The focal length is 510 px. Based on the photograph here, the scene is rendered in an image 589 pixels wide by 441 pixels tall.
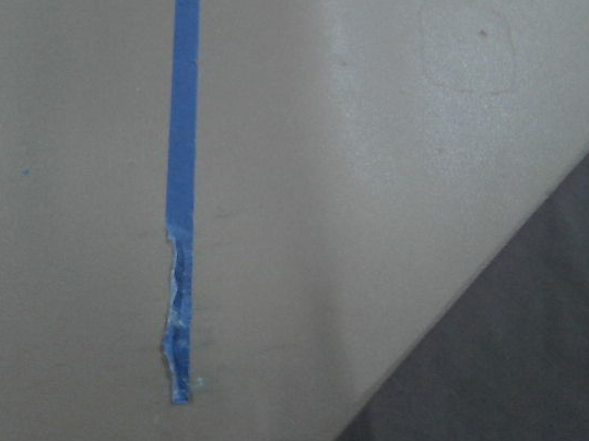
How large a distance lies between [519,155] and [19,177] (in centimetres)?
18.6

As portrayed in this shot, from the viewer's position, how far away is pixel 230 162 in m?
0.188

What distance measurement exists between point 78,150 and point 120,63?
0.128 feet

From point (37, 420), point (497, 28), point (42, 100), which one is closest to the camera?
point (37, 420)

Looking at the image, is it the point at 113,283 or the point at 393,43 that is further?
the point at 393,43

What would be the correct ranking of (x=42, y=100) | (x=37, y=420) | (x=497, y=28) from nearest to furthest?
(x=37, y=420)
(x=42, y=100)
(x=497, y=28)

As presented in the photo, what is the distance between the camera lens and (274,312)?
0.173 meters

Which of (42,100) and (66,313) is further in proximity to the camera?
(42,100)

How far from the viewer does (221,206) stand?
0.600ft

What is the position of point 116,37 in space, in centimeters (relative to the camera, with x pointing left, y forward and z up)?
(7.1, 20.1, 7.3)

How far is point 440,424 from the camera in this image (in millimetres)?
166

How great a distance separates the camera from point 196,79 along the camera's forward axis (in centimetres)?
19.8

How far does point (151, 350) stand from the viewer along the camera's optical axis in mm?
166

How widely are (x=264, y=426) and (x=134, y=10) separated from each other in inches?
6.57

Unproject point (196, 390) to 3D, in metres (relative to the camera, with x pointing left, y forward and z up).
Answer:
(0.032, 0.163, -0.055)

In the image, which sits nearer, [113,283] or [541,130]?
[113,283]

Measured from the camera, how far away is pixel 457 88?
205 millimetres

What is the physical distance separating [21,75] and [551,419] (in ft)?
0.743

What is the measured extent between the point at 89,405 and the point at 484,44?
0.202 m

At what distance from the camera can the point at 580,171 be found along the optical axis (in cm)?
19.8

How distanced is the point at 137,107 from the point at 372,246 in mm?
102

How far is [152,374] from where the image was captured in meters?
0.164

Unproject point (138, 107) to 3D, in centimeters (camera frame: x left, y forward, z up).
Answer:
(5.9, 19.2, 4.3)
